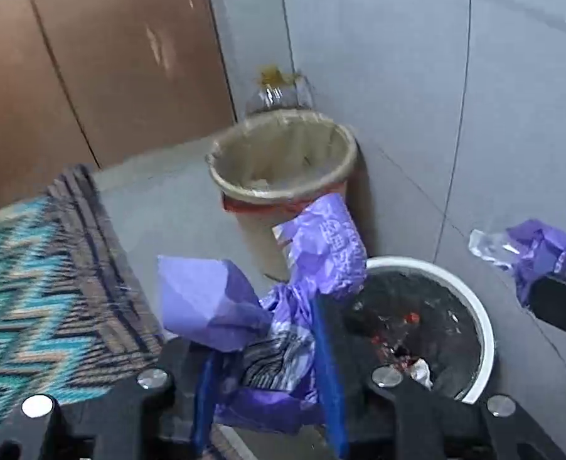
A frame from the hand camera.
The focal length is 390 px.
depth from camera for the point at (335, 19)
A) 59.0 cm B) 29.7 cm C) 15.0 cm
A
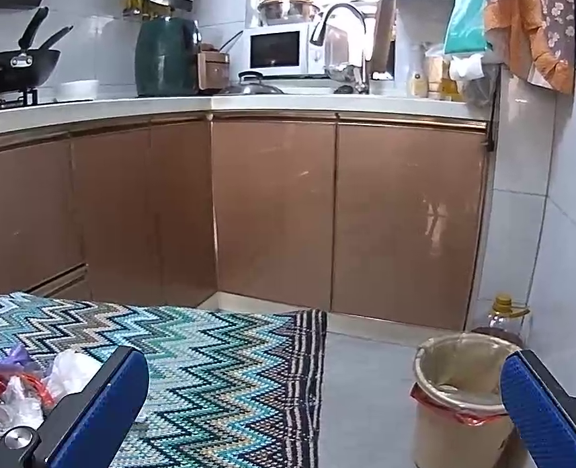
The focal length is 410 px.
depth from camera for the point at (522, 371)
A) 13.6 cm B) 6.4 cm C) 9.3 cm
C
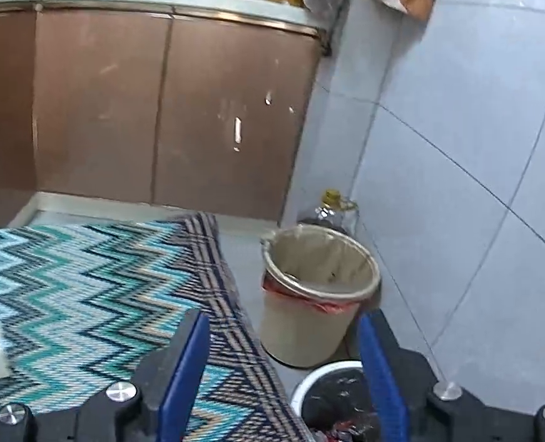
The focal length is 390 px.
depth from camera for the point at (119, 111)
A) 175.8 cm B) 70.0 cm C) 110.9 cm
C
